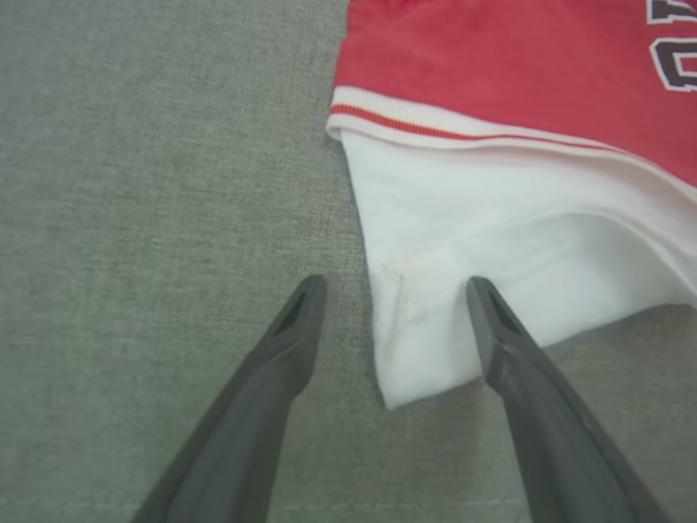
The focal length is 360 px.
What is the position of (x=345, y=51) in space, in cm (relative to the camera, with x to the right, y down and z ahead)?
(-0.1, -7.2, 12.2)

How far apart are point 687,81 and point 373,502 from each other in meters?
0.212

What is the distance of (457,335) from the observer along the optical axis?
102 millimetres

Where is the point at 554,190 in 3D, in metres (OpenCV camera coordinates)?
(0.070, -0.024, 0.113)

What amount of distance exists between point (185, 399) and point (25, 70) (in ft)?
0.376

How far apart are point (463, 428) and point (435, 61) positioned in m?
0.121

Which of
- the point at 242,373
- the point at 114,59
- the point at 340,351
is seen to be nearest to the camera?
the point at 242,373

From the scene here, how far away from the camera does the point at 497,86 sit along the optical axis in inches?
4.91

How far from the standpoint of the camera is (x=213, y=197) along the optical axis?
0.106 meters

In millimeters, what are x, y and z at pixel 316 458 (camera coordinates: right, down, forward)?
(-8, 51, 90)

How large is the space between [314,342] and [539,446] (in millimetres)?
56

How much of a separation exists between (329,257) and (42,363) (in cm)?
7.6

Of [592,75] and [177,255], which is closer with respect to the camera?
[177,255]

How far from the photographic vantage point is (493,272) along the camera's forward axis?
108 mm

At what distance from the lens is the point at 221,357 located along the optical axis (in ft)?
0.305

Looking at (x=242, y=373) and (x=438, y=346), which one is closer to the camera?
(x=242, y=373)

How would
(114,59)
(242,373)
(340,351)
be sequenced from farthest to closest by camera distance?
1. (114,59)
2. (340,351)
3. (242,373)

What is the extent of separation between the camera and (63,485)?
0.278 ft

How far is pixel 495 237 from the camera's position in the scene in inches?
4.31

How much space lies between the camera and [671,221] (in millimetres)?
110

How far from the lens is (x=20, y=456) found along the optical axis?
0.280 ft

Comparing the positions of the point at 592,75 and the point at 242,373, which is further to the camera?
the point at 592,75

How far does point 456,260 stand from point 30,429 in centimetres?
12.0
